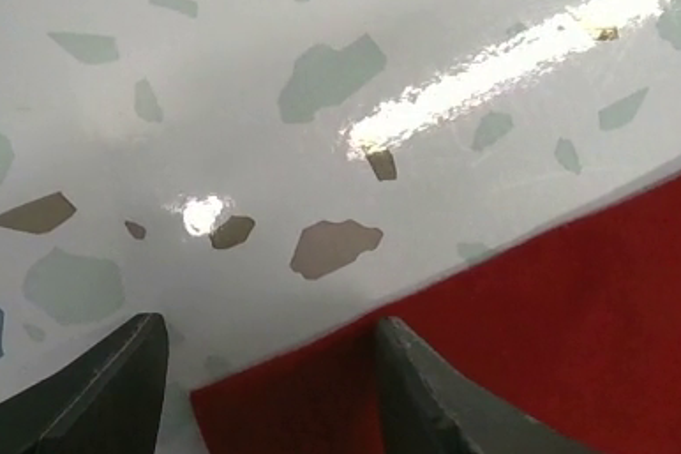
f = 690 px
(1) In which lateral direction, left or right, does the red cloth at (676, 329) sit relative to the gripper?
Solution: Right.
